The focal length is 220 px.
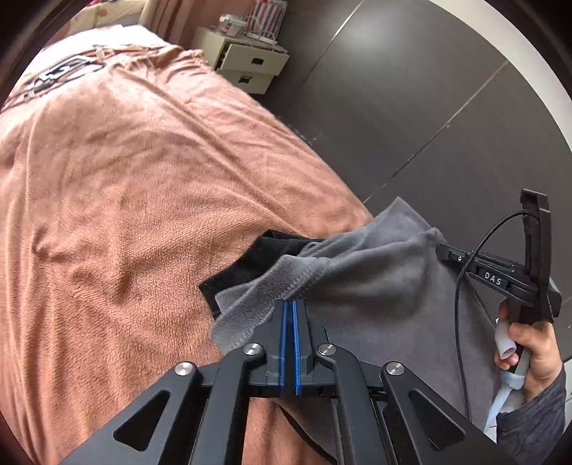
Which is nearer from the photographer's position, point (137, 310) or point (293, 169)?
point (137, 310)

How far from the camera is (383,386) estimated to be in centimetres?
6.2

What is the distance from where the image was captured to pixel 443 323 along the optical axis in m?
0.179

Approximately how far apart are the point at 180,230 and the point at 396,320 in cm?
18.7

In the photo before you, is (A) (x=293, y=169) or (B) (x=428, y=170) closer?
(A) (x=293, y=169)

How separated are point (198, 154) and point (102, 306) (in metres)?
0.160

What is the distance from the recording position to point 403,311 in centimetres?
16.2

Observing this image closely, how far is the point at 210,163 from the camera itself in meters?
0.192

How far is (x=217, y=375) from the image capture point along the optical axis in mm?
63

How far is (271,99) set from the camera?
115.5 centimetres

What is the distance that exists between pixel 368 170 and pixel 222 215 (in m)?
1.034

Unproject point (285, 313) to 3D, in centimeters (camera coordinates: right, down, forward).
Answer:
(0.0, 3.3, 10.8)

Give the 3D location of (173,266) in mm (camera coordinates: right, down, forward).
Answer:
(-79, 13, 139)

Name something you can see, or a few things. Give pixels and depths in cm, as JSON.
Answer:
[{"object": "pink-brown blanket", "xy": [125, 179], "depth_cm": 14.5}, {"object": "grey fleece garment", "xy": [375, 279], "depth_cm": 15.8}]

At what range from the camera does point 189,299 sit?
13.5cm

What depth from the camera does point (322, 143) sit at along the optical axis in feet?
3.647

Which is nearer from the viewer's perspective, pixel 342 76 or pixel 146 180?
pixel 146 180

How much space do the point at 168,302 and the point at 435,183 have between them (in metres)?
1.080
